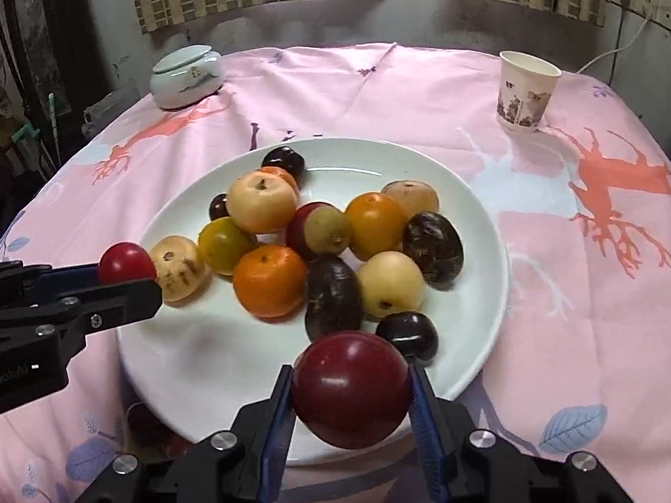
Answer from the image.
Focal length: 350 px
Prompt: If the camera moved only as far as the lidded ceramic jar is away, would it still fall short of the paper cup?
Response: no

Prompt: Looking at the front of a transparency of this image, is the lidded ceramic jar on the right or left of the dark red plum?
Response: left

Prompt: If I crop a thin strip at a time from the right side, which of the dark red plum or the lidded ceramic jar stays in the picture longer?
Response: the lidded ceramic jar

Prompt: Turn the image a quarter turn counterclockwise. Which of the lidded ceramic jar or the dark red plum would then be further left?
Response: the lidded ceramic jar

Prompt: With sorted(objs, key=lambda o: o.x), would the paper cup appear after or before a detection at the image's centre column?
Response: after

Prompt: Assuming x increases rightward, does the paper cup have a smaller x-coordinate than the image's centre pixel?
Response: no

